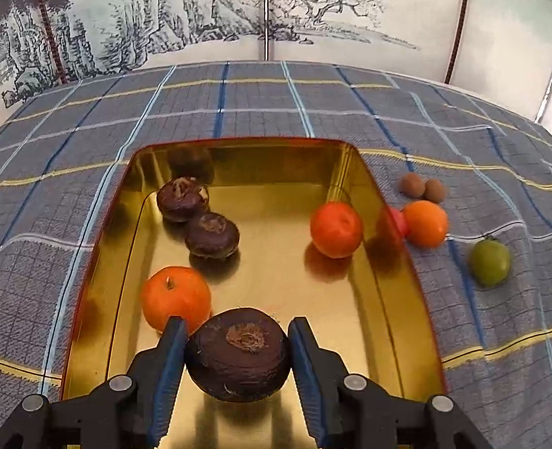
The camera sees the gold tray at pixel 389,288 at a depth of eighteen centimetres.
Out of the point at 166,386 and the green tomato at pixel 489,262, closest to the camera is the point at 166,386.
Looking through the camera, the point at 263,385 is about nine centimetres away.
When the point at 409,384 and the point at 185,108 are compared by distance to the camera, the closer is the point at 409,384.
